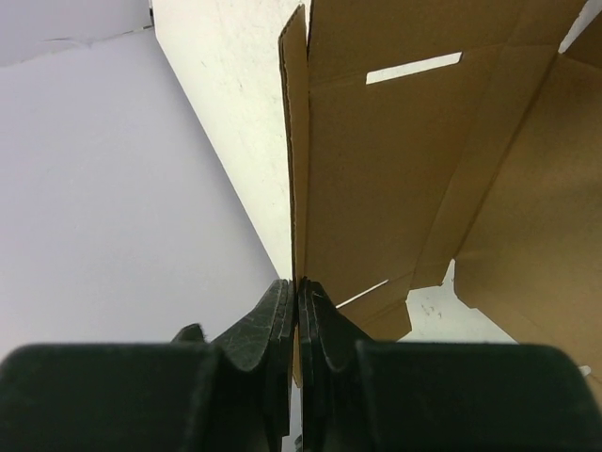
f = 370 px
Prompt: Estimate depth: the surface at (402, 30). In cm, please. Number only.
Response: 10.6

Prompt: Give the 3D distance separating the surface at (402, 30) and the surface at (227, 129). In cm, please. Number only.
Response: 50.5

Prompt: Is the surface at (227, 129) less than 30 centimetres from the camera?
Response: No.

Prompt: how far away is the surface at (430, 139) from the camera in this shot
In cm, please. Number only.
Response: 14.5

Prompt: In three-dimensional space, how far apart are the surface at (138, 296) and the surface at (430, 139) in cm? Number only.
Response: 66.3

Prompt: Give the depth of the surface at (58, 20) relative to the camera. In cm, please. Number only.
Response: 63.1

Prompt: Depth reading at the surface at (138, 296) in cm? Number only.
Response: 68.4

